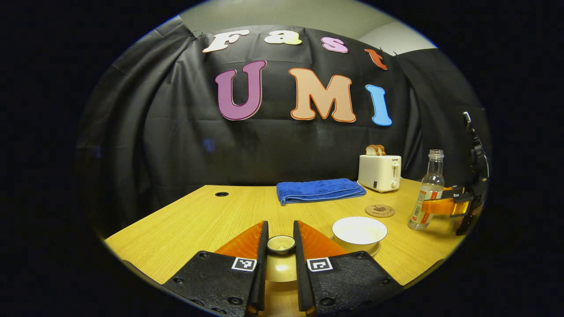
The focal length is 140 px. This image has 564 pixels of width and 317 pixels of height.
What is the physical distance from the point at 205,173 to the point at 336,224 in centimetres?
62.1

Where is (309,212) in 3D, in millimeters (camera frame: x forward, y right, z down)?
(356, 79, 159)

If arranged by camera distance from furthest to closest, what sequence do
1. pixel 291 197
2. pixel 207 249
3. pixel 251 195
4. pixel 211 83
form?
pixel 211 83
pixel 251 195
pixel 291 197
pixel 207 249

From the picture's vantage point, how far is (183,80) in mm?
491

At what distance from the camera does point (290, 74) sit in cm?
56.2

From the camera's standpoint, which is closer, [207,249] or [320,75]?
[207,249]

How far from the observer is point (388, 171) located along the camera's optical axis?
414mm

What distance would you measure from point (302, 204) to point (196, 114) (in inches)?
25.10

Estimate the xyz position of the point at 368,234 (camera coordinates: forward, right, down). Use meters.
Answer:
(0.135, 0.115, 0.110)

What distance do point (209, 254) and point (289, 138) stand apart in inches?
23.09

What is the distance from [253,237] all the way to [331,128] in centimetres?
62.2

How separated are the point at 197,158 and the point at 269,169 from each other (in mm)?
350

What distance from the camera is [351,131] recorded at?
61.6 cm

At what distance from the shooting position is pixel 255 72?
0.467 metres

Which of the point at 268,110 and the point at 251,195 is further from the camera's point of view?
the point at 268,110

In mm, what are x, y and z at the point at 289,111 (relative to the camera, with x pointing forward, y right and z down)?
(589, 39, -252)

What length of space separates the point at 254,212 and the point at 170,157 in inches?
21.29

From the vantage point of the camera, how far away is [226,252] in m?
0.072

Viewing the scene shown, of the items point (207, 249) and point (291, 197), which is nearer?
point (207, 249)

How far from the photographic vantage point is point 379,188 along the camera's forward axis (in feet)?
1.447

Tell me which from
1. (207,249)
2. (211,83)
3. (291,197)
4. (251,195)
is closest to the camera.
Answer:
(207,249)

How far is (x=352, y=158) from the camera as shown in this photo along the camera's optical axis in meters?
0.629

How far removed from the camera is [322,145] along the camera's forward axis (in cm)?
62.0
